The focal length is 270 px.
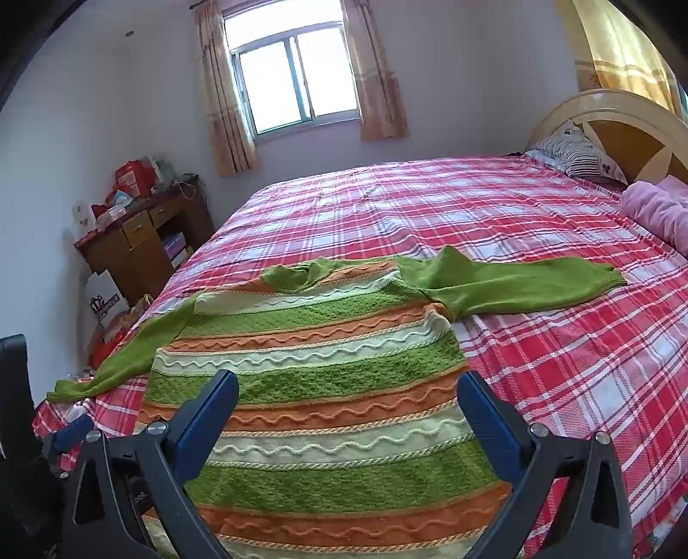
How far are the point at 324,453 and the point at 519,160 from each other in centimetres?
166.3

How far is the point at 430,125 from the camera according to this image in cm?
181.6

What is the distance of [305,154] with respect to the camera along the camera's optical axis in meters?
2.02

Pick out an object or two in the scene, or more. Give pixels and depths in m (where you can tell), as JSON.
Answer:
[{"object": "headboard", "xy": [602, 116]}, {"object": "cluttered wooden desk", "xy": [138, 241], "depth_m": 1.286}, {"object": "pillow", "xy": [576, 155]}, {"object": "window", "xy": [297, 78]}, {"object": "bed", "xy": [430, 207], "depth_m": 0.651}]

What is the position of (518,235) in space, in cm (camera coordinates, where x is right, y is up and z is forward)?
(35.8, 12.6, 45.5)

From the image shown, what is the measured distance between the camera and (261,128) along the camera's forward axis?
6.293ft

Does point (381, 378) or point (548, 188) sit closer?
point (381, 378)

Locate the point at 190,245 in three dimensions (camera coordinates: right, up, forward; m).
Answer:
(-1.386, 0.450, 2.024)

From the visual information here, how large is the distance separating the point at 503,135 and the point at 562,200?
5.954 ft

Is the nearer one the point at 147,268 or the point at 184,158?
the point at 147,268

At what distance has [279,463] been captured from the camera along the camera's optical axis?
0.20m

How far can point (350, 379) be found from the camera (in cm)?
26.8

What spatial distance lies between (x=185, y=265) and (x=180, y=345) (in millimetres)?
399

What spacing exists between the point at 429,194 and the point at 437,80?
1.77 meters

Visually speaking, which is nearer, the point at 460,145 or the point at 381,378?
the point at 381,378

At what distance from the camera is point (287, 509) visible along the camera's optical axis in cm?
16.6

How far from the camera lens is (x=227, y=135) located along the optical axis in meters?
1.76

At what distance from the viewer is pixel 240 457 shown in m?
0.21
